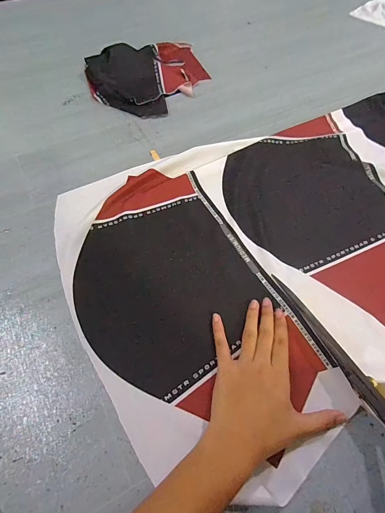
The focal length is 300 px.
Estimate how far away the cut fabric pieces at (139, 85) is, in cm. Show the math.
Endpoints: (87, 81), (211, 78)
True size ~ 24.7 cm
Size in pixels = sqrt((211 - 87)**2 + (81 - 78)**2) = 124 px
Depth = focal length * true size / size in pixels = 300 * 24.7 / 124 = 59.8 cm
